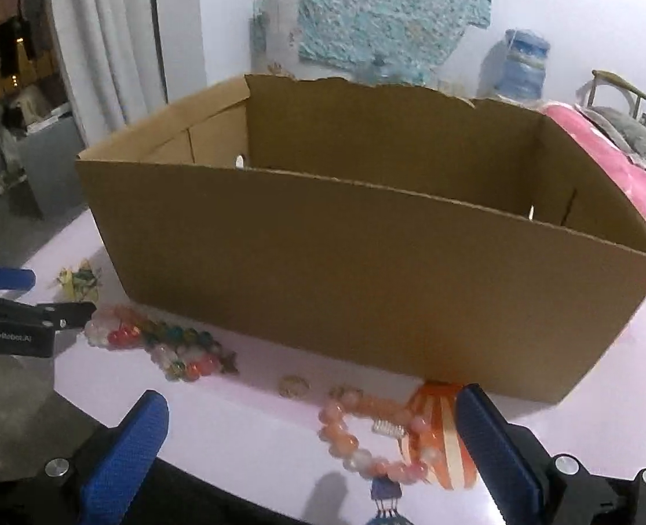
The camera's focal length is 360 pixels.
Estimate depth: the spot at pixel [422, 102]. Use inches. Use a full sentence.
The spot at pixel [422, 102] is at a depth of 12.2 inches.
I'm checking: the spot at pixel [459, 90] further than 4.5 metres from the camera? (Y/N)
N
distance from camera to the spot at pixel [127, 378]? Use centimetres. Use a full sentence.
From the viewpoint of this photo, the spot at pixel [127, 378] is 18.4 centimetres away.
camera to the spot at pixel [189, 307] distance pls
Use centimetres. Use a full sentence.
Looking through the camera, the spot at pixel [189, 307] is about 21.2 centimetres away.
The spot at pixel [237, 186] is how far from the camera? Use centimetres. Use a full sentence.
From where the picture was taken, the spot at pixel [237, 186] is about 14.0 centimetres away.
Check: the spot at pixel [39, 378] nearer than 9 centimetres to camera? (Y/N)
N
